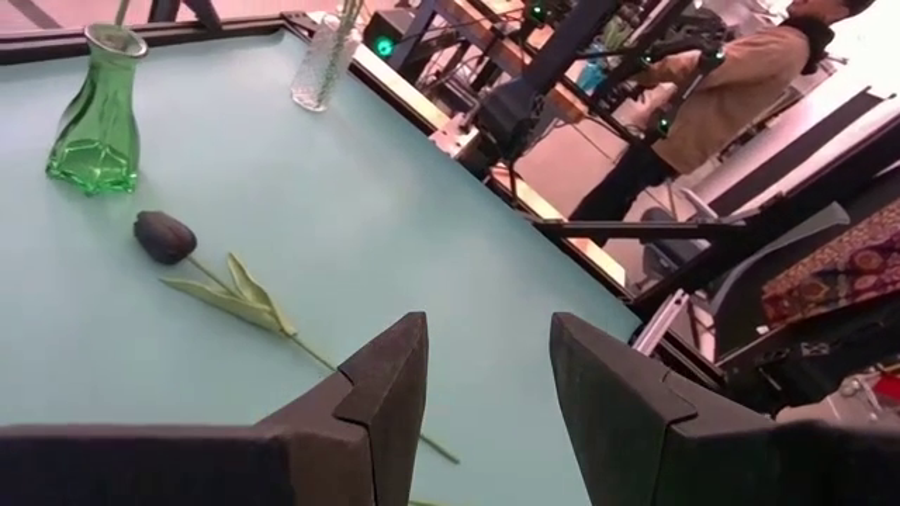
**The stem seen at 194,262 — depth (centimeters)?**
38.1 centimeters

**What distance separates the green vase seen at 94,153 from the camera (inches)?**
13.9 inches

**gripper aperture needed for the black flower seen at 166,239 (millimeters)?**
32 millimeters

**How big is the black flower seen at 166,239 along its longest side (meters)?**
0.048 meters

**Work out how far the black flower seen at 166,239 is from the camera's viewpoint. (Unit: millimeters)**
350 millimeters

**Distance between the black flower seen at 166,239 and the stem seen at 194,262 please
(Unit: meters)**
0.036 meters

